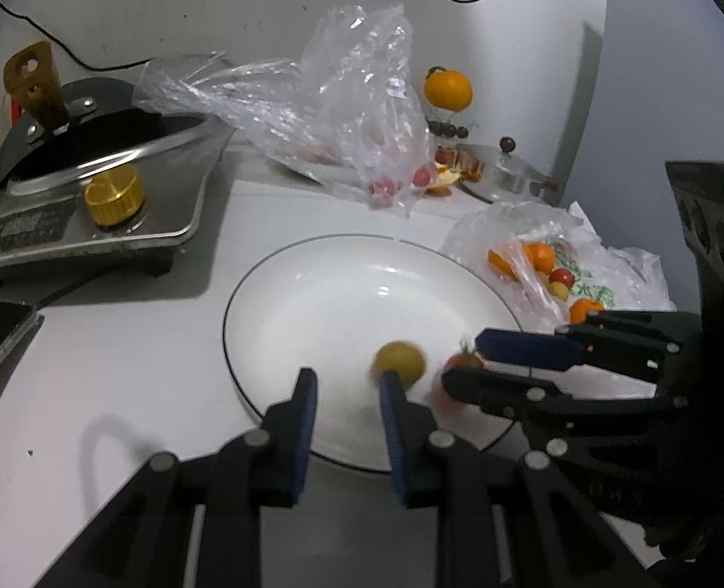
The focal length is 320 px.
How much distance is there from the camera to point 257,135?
1.079ft

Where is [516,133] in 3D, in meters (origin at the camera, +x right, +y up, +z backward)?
(0.440, 0.450, -0.727)

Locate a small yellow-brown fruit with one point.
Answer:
[398, 363]

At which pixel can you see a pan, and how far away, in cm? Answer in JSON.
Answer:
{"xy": [99, 150], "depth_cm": 21.7}

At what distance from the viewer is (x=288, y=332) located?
18.3cm

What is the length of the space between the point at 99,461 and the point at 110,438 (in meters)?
0.01

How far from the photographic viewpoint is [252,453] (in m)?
0.07

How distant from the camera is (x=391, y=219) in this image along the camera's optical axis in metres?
0.35

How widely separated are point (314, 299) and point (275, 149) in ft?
0.77

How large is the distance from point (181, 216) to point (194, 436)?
0.12m

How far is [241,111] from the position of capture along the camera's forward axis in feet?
1.02

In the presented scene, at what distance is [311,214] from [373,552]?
0.30 metres

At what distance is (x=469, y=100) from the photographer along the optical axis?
19.93 inches

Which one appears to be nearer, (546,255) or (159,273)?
(159,273)

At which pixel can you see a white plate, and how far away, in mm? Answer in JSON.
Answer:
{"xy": [326, 287], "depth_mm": 218}

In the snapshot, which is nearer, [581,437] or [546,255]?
[581,437]

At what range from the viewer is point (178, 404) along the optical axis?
0.14 m

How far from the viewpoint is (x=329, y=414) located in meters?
0.14

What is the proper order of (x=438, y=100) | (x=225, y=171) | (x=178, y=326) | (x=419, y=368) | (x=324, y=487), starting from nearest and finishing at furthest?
(x=324, y=487), (x=419, y=368), (x=178, y=326), (x=225, y=171), (x=438, y=100)

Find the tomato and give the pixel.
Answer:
(463, 362)

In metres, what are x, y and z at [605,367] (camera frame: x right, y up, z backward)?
(0.122, -0.036, -0.119)
